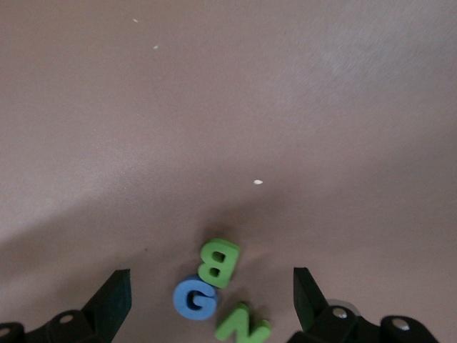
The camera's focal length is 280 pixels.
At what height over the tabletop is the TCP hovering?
32 millimetres
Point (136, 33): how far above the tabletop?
0 millimetres
